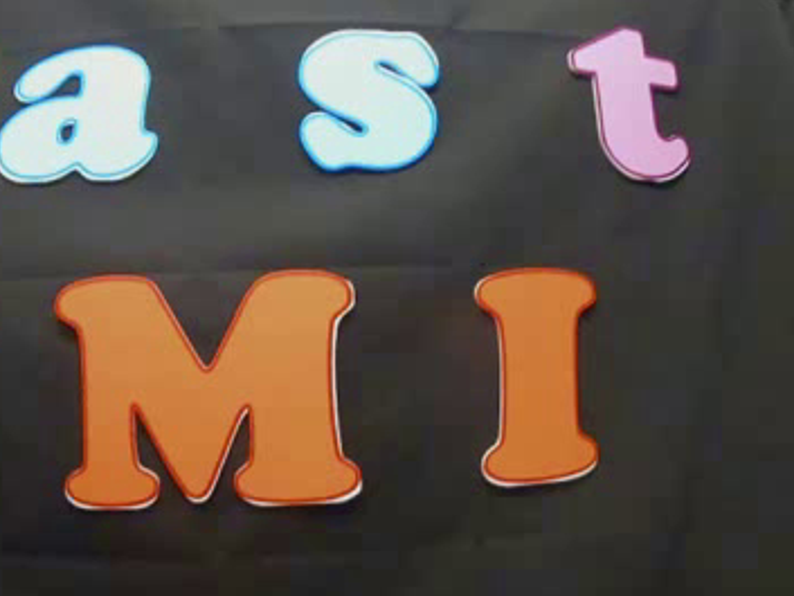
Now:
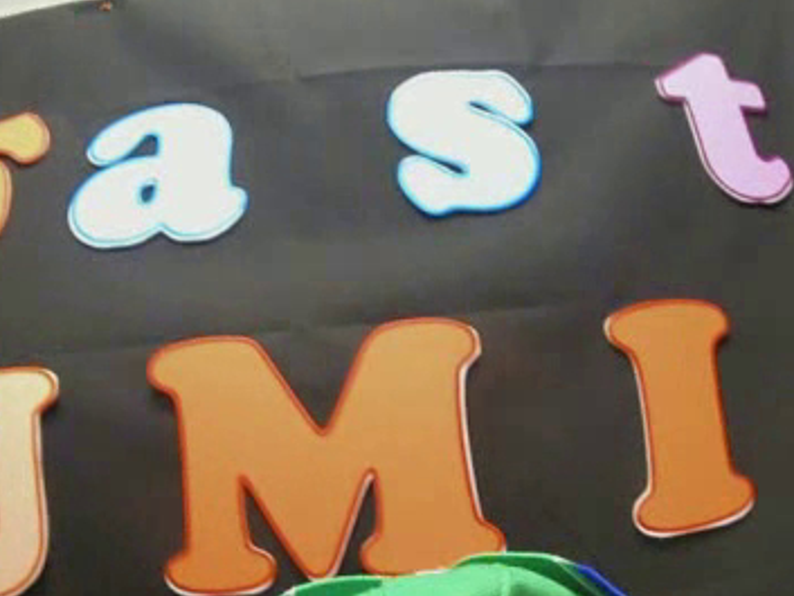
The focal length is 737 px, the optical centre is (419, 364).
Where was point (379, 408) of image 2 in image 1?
[258, 350]
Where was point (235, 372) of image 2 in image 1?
[133, 309]
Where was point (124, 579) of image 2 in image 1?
[29, 491]
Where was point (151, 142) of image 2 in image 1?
[74, 82]
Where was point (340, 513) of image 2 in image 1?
[218, 443]
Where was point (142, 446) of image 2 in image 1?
[49, 372]
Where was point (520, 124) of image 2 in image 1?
[424, 87]
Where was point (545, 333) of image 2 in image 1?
[417, 291]
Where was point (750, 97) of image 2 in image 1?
[662, 76]
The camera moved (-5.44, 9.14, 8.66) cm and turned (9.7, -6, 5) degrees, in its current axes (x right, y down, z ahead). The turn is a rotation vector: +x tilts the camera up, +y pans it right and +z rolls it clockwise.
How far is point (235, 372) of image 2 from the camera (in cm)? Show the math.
Same point in image 1: (133, 309)
Lens distortion: too large to triangulate
Depth ≈ 82.0 cm
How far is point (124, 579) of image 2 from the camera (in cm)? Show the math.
Same point in image 1: (29, 491)
Lens distortion: too large to triangulate
Depth ≈ 75.1 cm
